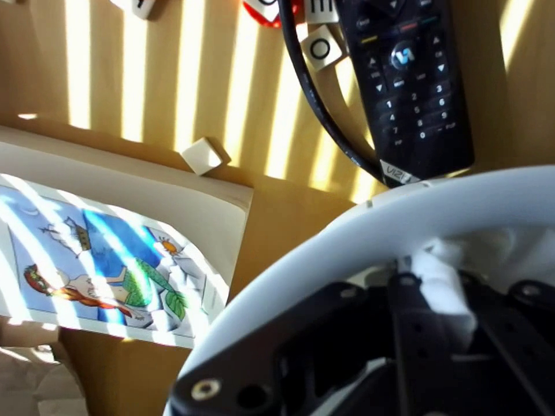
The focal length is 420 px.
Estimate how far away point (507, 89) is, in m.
0.254
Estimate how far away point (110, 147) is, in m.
0.258
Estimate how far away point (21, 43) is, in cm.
23.0
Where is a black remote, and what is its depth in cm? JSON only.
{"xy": [398, 35], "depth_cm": 21.5}
